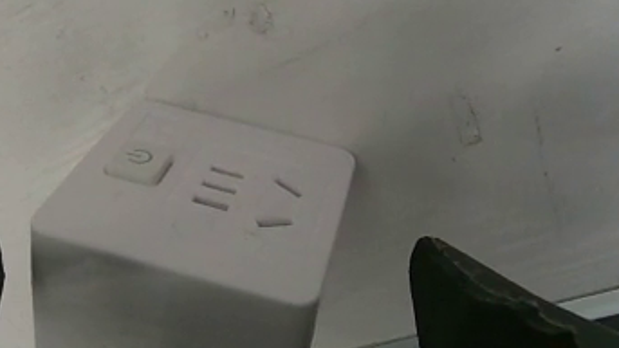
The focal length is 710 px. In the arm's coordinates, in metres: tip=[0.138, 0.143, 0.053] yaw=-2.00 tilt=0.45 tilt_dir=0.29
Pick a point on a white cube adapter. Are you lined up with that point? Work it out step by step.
White cube adapter: at (184, 242)
Going straight down, the gripper lands at: (205, 254)
Gap right in the image ≈ -0.002 m
Gap up in the image ≈ 0.008 m
Image right, in the arm's axes = (cos(yaw), sin(yaw)) = (cos(-2.00), sin(-2.00)) = (-0.416, -0.909)
Image up, in the arm's axes = (-sin(yaw), cos(yaw)) = (0.909, -0.416)
Move = gap right · image right + gap up · image up = -0.002 · (-0.416, -0.909) + 0.008 · (0.909, -0.416) = (0.008, -0.002) m
Goal = tip + move = (0.138, 0.143) + (0.008, -0.002) = (0.146, 0.141) m
Distance to move = √(0.008² + (-0.002)²) = 0.008 m
Lined up (within 0.02 m)? 0.008 < 0.02, so yes
